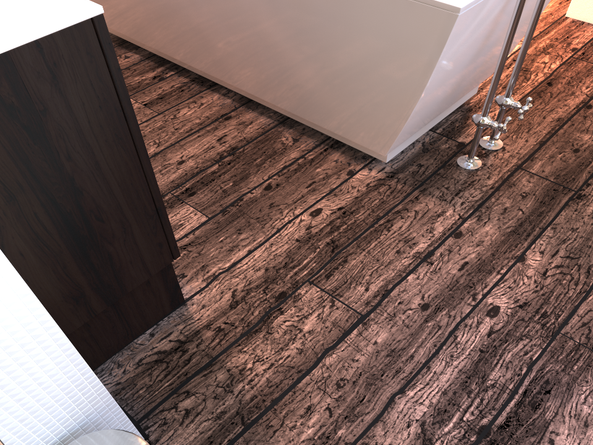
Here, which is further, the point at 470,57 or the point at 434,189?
the point at 434,189

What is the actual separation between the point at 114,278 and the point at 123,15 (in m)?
1.62

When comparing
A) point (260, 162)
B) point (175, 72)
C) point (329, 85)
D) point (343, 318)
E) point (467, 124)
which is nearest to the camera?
point (343, 318)

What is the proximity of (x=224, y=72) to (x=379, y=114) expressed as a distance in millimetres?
760

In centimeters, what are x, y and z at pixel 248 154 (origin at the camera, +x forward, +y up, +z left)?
(206, 25, 18)

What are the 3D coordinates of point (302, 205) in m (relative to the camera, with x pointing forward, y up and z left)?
(1.86, 0.06, -0.02)

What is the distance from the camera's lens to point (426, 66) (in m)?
1.51

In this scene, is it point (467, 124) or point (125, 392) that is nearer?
point (125, 392)

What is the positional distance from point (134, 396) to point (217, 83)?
1.49 m

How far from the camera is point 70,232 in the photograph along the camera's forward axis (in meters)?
1.09

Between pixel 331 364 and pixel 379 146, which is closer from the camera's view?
pixel 331 364

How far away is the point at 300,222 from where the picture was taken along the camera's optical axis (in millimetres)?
1798

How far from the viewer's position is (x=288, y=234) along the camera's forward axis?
5.77 ft

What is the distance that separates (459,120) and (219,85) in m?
1.03

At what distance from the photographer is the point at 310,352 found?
1457 millimetres

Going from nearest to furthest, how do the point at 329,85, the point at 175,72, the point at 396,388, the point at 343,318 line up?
the point at 396,388 → the point at 343,318 → the point at 329,85 → the point at 175,72

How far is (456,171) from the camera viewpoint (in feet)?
6.46

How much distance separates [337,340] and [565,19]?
7.40 ft

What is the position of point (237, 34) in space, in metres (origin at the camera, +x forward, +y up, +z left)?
(1.98, 0.67, 0.21)

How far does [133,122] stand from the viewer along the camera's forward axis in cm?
107

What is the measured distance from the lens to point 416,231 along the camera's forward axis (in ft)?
5.78

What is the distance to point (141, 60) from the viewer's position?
8.53ft

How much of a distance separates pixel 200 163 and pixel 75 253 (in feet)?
3.11
